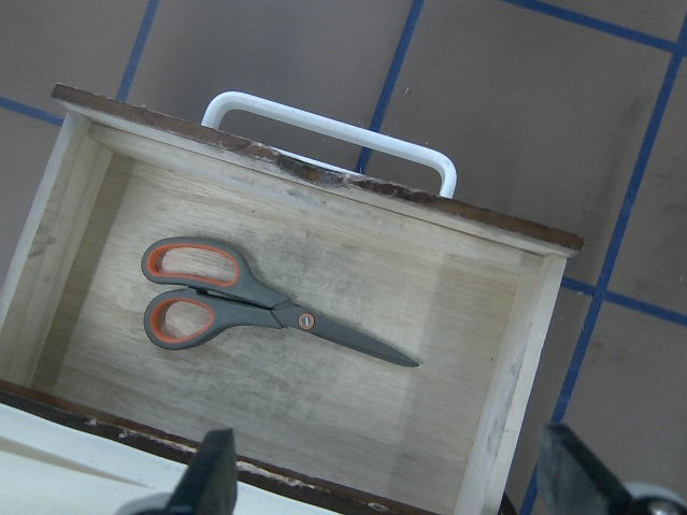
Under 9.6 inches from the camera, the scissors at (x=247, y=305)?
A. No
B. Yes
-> A. No
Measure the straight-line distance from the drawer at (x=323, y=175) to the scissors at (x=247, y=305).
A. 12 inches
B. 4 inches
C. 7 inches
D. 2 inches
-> B. 4 inches
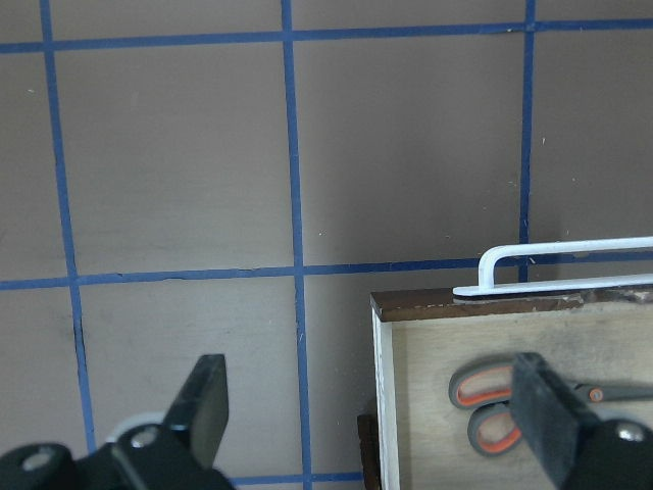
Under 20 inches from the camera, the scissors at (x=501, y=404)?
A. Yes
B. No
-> A. Yes
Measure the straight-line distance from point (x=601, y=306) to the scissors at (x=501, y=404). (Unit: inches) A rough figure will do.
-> 5 inches.
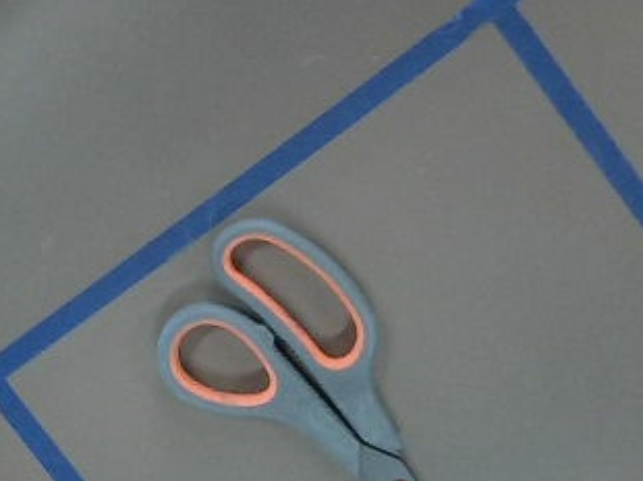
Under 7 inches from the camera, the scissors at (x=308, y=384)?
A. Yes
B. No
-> B. No
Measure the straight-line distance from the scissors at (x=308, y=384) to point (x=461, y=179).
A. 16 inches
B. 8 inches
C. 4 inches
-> C. 4 inches
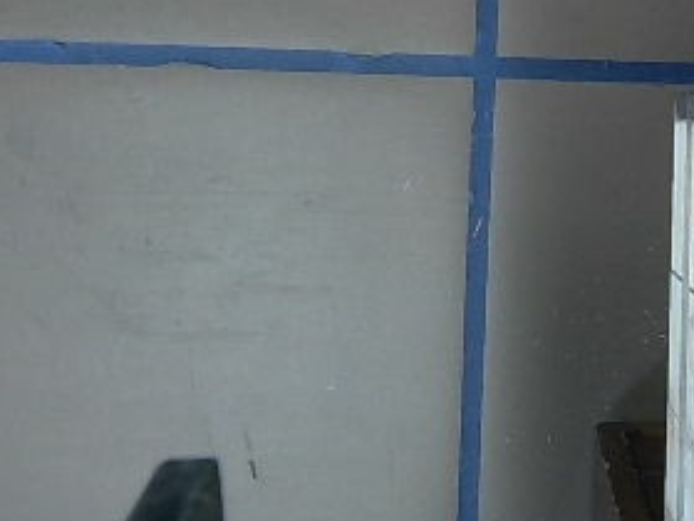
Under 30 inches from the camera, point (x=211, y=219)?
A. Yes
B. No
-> A. Yes
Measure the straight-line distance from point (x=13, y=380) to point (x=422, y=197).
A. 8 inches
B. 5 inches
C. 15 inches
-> A. 8 inches
